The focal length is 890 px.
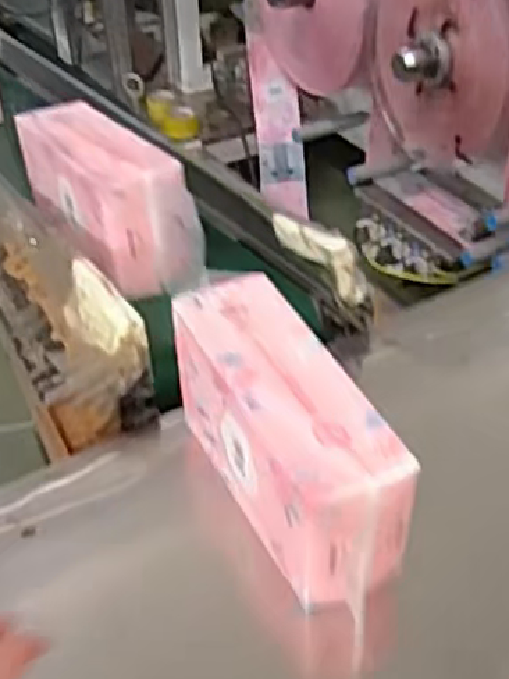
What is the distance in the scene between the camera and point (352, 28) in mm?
2357

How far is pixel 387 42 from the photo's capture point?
84.86 inches

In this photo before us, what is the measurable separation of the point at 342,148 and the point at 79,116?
5.912ft

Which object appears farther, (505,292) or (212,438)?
(505,292)

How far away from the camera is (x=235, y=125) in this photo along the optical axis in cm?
275.0

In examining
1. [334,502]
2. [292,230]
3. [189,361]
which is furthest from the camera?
[292,230]

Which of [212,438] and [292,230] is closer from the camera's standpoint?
[212,438]

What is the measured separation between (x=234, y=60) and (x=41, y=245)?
76.17 inches

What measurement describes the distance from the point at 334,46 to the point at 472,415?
176.2cm

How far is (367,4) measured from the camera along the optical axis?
2.306 m

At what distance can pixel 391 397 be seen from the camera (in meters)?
0.851

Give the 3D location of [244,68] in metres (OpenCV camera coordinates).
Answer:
(-0.023, -0.783, 2.788)

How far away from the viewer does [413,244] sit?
2.182m

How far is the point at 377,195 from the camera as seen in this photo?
236.3 centimetres

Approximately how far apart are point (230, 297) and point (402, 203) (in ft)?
5.574

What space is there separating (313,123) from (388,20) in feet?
2.194

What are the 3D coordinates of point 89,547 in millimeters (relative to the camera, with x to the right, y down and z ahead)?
(-142, 180, 756)

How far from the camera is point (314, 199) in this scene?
8.312 ft

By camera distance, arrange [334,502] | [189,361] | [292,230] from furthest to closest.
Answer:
[292,230], [189,361], [334,502]

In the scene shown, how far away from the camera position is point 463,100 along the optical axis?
203.1cm

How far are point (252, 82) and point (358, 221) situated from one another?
607 millimetres

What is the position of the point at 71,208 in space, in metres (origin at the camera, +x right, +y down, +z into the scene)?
(-0.198, -0.138, 1.020)
